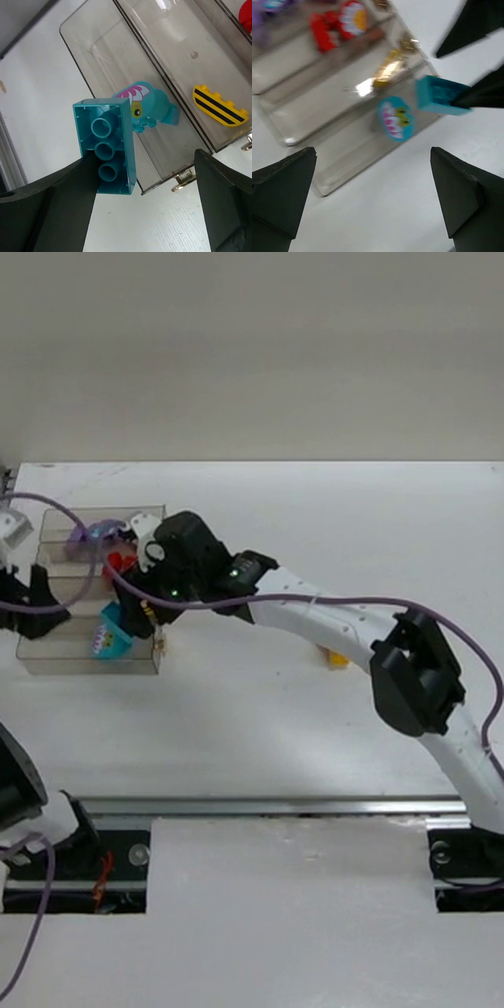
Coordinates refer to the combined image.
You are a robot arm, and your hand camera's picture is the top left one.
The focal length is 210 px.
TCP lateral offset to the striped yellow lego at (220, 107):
7.2 centimetres right
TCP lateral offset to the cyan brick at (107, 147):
2.6 centimetres left
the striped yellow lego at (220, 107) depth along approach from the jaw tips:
6.7 centimetres
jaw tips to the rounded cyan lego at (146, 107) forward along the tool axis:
6.2 centimetres
